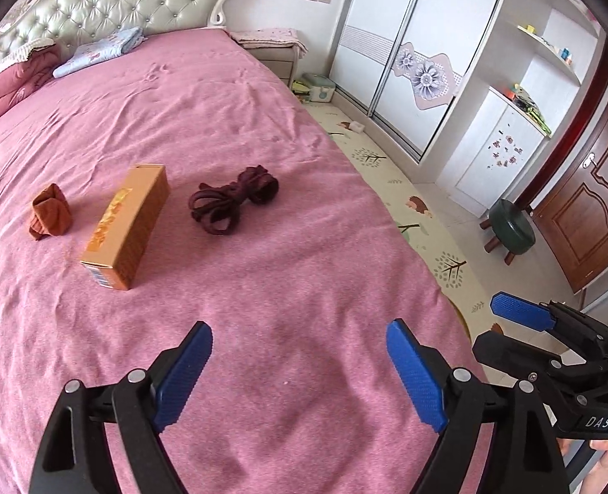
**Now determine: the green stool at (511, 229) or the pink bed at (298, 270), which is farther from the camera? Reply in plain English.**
The green stool is deeper.

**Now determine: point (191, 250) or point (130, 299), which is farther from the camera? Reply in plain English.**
Point (191, 250) is deeper.

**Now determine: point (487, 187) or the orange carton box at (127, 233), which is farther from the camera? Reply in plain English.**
Point (487, 187) is deeper.

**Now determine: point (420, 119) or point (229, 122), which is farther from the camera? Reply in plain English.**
Point (420, 119) is deeper.

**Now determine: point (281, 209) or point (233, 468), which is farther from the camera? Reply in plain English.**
Point (281, 209) is deeper.

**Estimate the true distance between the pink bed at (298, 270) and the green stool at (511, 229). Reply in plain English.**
I get 1.368 meters.

